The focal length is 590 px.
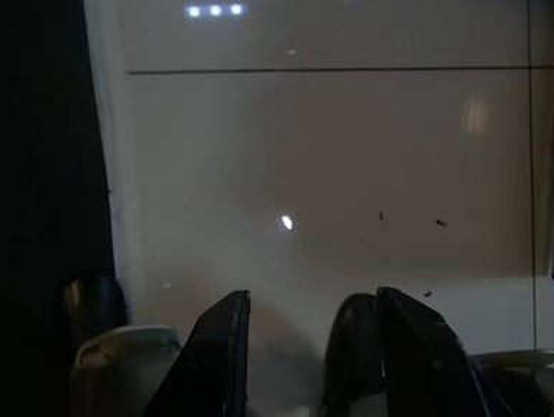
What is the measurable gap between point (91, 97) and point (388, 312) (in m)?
0.584

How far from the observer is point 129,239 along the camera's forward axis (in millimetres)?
658

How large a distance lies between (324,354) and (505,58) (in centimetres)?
47.6

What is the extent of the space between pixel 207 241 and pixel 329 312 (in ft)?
0.609

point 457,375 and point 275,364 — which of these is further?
point 275,364

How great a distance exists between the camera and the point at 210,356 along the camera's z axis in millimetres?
84

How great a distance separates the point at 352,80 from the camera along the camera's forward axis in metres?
0.748

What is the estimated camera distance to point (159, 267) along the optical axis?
0.671 metres

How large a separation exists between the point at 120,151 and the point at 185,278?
16.1 cm

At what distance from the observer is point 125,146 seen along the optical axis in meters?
0.652

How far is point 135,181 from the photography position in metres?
0.658

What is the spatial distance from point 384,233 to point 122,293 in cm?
34.3

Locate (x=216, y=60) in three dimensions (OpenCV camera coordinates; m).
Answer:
(-0.069, -0.168, 0.682)

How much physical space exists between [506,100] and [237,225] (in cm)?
42.6

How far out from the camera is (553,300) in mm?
883

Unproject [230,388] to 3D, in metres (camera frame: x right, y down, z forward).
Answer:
(-0.006, 0.025, 0.079)

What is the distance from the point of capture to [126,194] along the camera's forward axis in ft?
2.148

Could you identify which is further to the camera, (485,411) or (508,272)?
(508,272)

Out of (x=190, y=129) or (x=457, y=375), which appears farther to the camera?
(x=190, y=129)

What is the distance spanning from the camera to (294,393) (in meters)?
0.727

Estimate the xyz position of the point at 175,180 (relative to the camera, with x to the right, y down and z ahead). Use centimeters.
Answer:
(-11.5, -3.2, 67.3)
